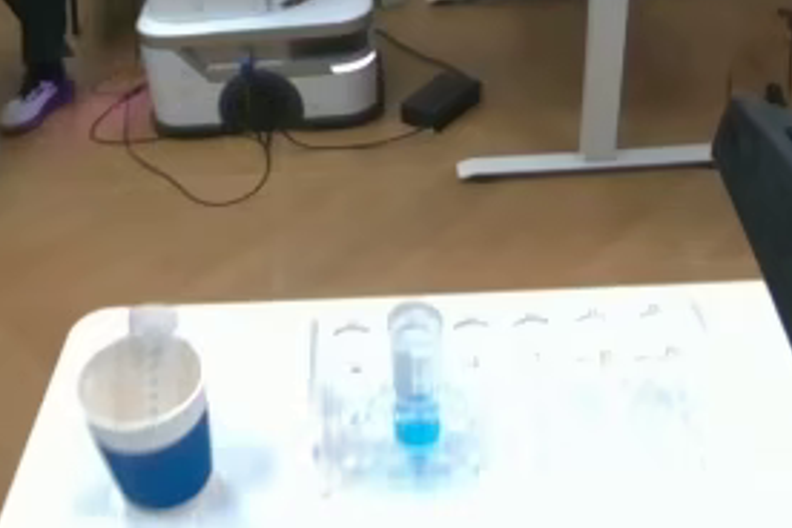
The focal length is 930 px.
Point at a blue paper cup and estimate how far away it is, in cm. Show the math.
Location: (139, 380)
Endpoints: (133, 336), (160, 509)
Apparent span = sqrt((160 - 133)^2 + (509 - 336)^2) = 175 px
Real span: about 10.4 cm
Depth = focal length * real span / apparent span = 930 * 10.4 / 175 = 55.3 cm
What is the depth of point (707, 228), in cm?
181.2
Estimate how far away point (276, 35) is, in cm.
215.9
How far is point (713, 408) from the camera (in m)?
0.58
